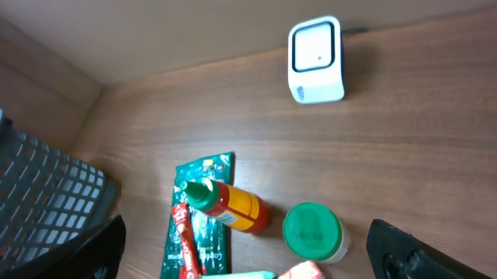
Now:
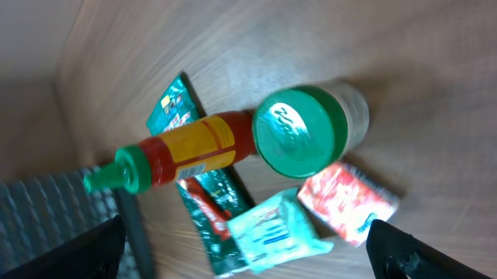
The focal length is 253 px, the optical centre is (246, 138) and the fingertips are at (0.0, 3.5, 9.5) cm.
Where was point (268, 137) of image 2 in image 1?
[294, 223]
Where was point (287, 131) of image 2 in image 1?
[309, 226]
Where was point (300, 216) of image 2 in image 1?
out of view
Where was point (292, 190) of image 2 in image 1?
[270, 274]
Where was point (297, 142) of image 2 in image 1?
[311, 235]
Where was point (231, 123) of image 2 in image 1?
[260, 204]
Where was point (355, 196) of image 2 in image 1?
out of view
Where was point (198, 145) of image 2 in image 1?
[242, 205]
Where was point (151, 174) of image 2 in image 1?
[214, 205]
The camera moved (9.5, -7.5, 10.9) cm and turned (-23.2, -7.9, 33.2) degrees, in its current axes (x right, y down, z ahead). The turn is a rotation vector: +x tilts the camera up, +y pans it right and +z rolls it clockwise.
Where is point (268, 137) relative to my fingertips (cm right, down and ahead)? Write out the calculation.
Match in image 1: (294, 223)
Lens distortion: small
Without the rotation = (294, 223) rotated by (23.2, 7.9, -33.2) degrees = (339, 74)
Shift in x = 339 - 268 = 71 px
Pixels from centre = 339 - 246 = 93 px
Depth = (focal length × move right - pixels from centre × move ahead) / shift = (253 × 9.5 - 93 × 10.9) / 71 = (2403.5 - 1013.7) / 71 = 1389.8 / 71 = 19.6 cm
Right of the camera = (x - centre x) × depth / focal length = (268 - 246) × 19.6 / 253 = 1.7 cm
Down from the camera = (y - centre y) × depth / focal length = (137 - 138) × 19.6 / 253 = -0.1 cm
From the fingertips = (right, down, depth) - fingertips = (1.7, -0.1, 19.6) - (0.0, 3.5, 9.5) = (1.7, -3.6, 10.1) cm
Between the fingers? no
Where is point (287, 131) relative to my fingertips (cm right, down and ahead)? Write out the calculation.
Match in image 1: (309, 226)
Lens distortion: small
Without the rotation = (309, 226) rotated by (23.2, 7.9, -33.2) degrees = (354, 67)
Shift in x = 354 - 287 = 67 px
Pixels from centre = 354 - 246 = 108 px
Depth = (focal length × move right - pixels from centre × move ahead) / shift = (253 × 9.5 - 108 × 10.9) / 67 = (2403.5 - 1177.2) / 67 = 1226.3 / 67 = 18.3 cm
Right of the camera = (x - centre x) × depth / focal length = (287 - 246) × 18.3 / 253 = 3.0 cm
Down from the camera = (y - centre y) × depth / focal length = (131 - 138) × 18.3 / 253 = -0.5 cm
From the fingertips = (right, down, depth) - fingertips = (3.0, -0.5, 18.3) - (0.0, 3.5, 9.5) = (3.0, -4.0, 8.8) cm
Between the fingers? no
